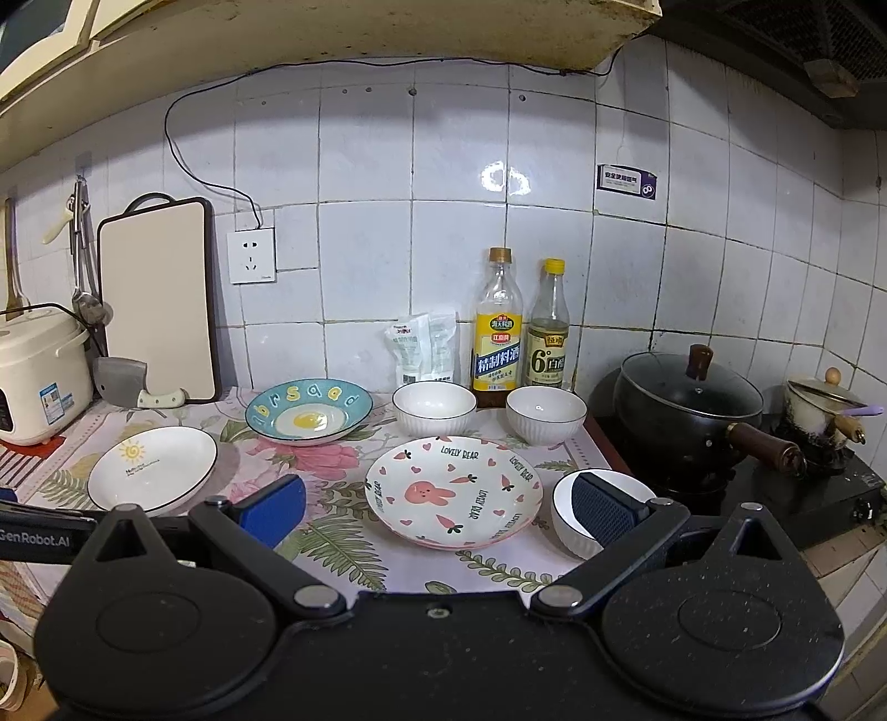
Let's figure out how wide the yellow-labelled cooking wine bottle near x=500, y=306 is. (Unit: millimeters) roughly 73 mm
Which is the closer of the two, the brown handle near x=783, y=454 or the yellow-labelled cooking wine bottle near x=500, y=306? The brown handle is closest.
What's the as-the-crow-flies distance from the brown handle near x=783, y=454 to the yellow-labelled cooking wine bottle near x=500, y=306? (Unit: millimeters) Around 463 mm.
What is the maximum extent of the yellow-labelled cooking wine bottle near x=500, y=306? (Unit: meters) About 0.263 m.
